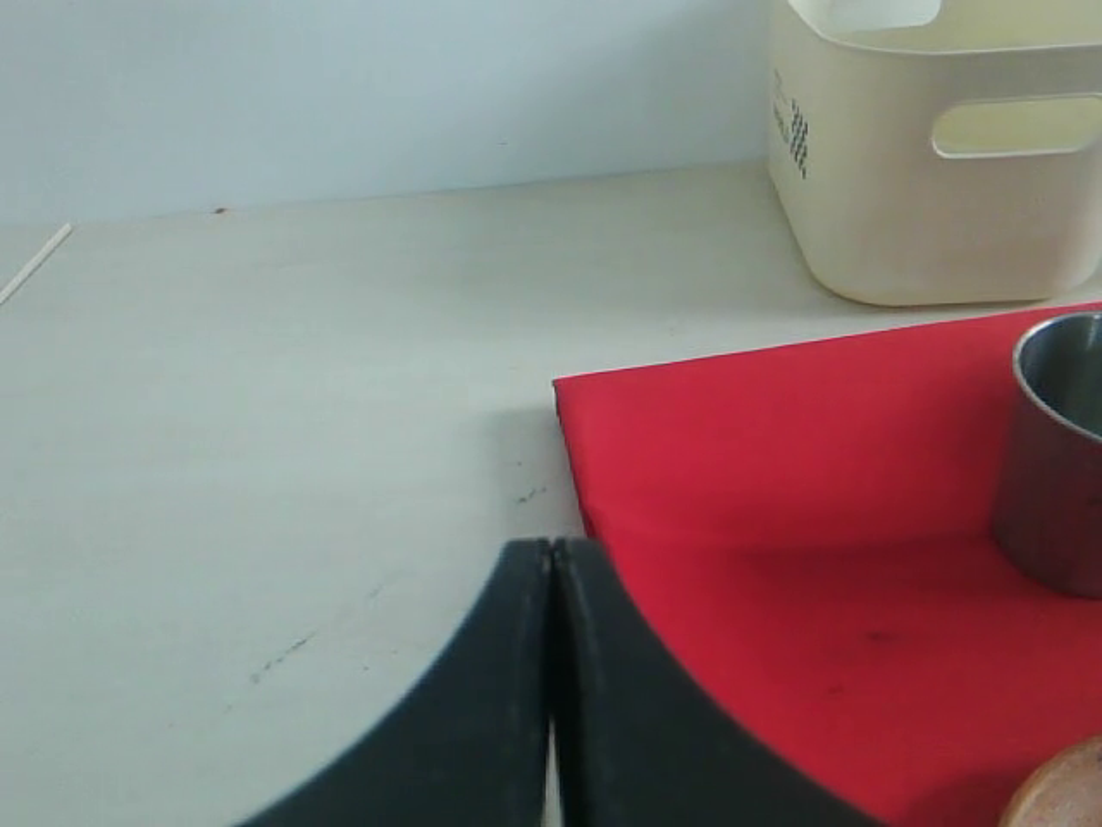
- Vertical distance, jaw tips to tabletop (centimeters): 17.1
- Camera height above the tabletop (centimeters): 26.7
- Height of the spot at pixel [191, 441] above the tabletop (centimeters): 0.0
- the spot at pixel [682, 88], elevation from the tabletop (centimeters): 6.3
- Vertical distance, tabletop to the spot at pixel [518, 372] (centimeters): 0.0
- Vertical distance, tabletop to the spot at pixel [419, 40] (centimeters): 11.5
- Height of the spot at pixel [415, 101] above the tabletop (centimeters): 7.3
